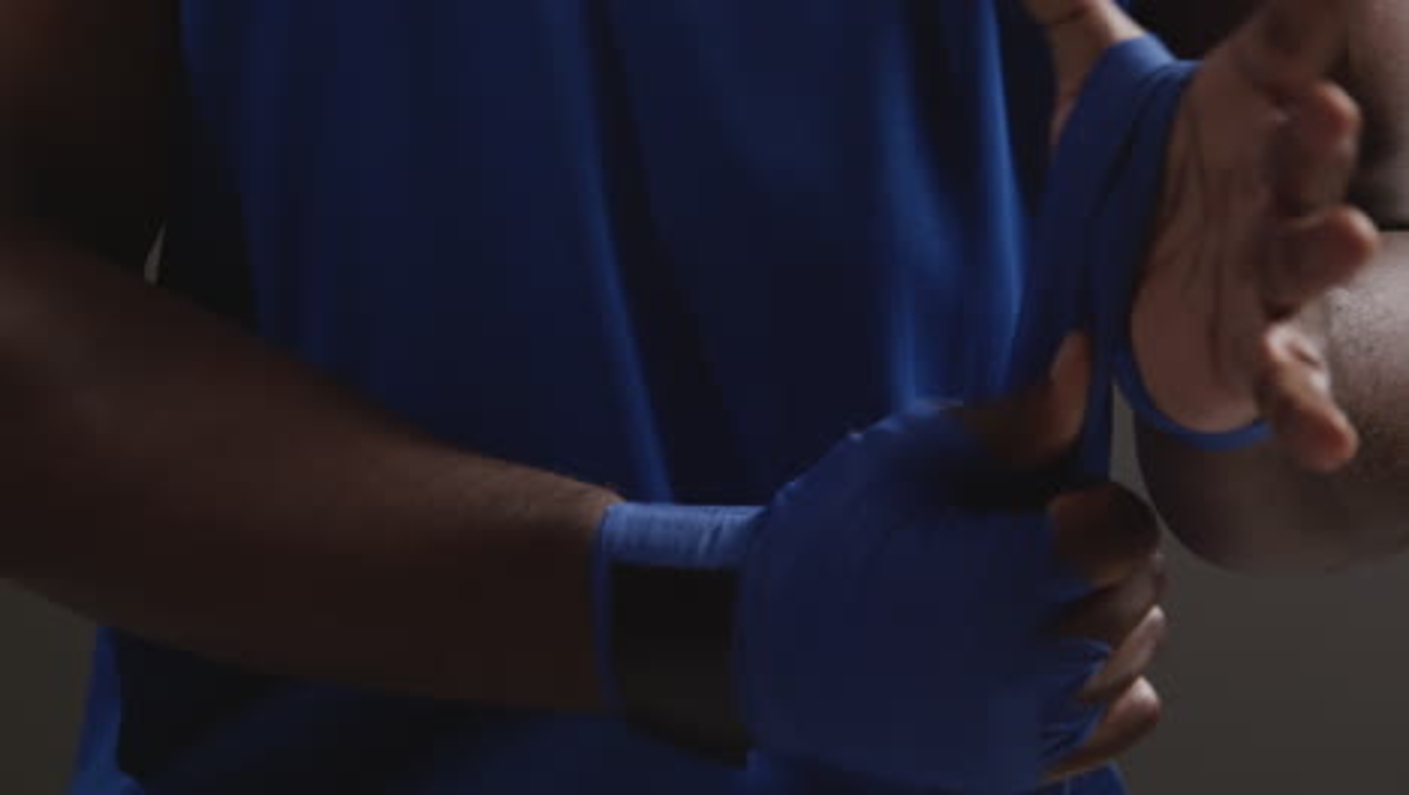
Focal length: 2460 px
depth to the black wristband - 0.850 meters
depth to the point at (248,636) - 0.898 meters
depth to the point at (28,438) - 0.880 meters
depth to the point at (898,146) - 0.961 meters
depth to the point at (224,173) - 0.989 meters
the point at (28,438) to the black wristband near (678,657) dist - 0.247 meters
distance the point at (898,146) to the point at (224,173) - 0.270 meters
